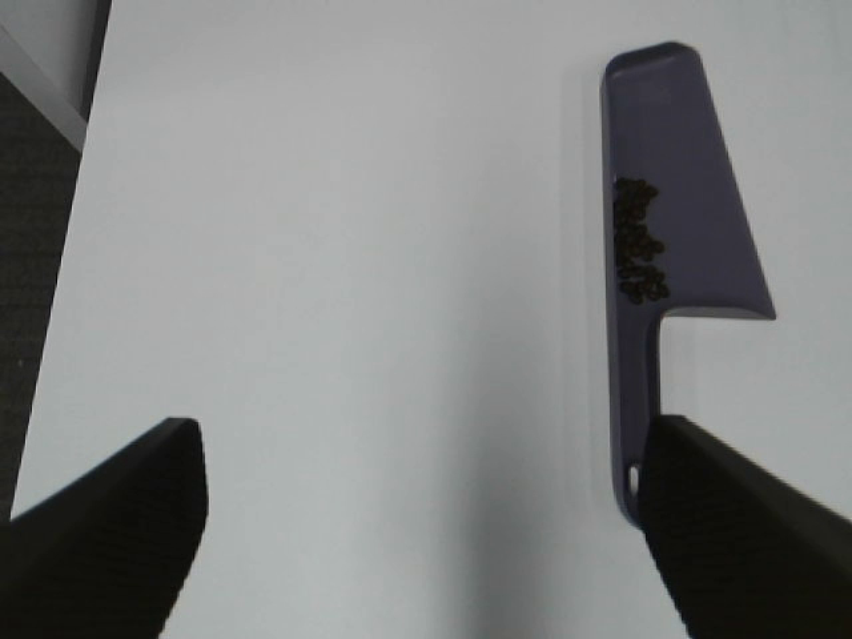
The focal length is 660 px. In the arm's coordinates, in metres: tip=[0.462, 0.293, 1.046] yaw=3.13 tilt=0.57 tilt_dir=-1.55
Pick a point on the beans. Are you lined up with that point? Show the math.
Beans: at (639, 240)
Going straight down, the gripper lands at: (419, 437)
Gap right in the picture: about 0.157 m
Gap up in the picture: about 0.142 m
Picture right, in the arm's axes = (cos(yaw), sin(yaw)) = (cos(3.13), sin(3.13)) = (-1.000, 0.012)
Picture up, in the arm's axes = (-sin(yaw), cos(yaw)) = (-0.012, -1.000)
Move = gap right * picture right + gap up * picture up = 0.157 * (-1.000, 0.012) + 0.142 * (-0.012, -1.000) = (-0.159, -0.140) m
Goal = tip + move = (0.462, 0.293) + (-0.159, -0.140) = (0.303, 0.153) m
Length of the move = sqrt((-0.159)^2 + (-0.140)^2) = 0.212 m
Lined up (within 0.02 m)? 0.212 >= 0.02, so no
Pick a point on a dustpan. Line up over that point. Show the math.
Dustpan: at (686, 160)
Going straight down, the gripper lands at: (419, 437)
Gap right in the picture: about 0.196 m
Gap up in the picture: about 0.205 m
Picture right, in the arm's axes = (cos(yaw), sin(yaw)) = (cos(3.13), sin(3.13)) = (-1.000, 0.012)
Picture up, in the arm's axes = (-sin(yaw), cos(yaw)) = (-0.012, -1.000)
Move = gap right * picture right + gap up * picture up = 0.196 * (-1.000, 0.012) + 0.205 * (-0.012, -1.000) = (-0.198, -0.203) m
Goal = tip + move = (0.462, 0.293) + (-0.198, -0.203) = (0.264, 0.090) m
Length of the move = sqrt((-0.198)^2 + (-0.203)^2) = 0.284 m
Already lined up (within 0.02 m)? 0.284 >= 0.02, so no
